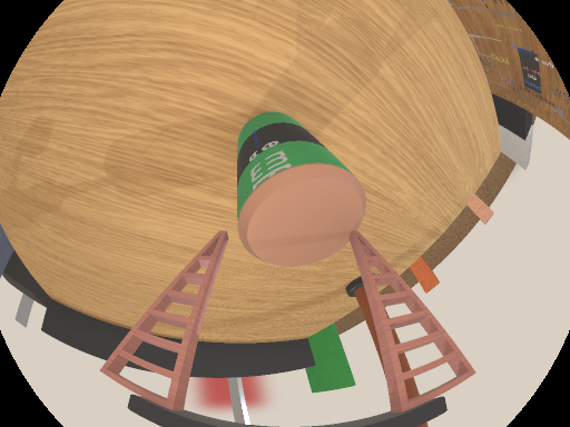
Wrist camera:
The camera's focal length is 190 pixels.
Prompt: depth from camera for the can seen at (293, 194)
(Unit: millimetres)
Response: 74 mm.

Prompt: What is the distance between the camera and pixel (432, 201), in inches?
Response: 12.1 in.

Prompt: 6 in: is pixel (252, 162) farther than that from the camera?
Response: No.

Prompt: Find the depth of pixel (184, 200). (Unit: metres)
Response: 0.199 m.

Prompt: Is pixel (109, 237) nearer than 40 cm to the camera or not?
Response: Yes.

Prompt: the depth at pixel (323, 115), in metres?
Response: 0.171 m.

